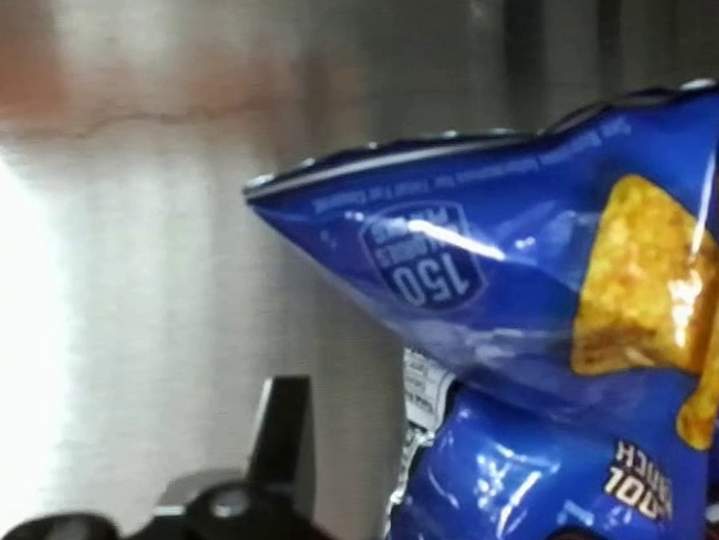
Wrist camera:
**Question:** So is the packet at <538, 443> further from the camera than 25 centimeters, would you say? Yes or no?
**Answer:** no

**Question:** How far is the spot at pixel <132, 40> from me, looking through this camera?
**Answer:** 20.7 centimeters

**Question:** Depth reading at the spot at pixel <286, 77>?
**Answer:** 20.6 centimeters

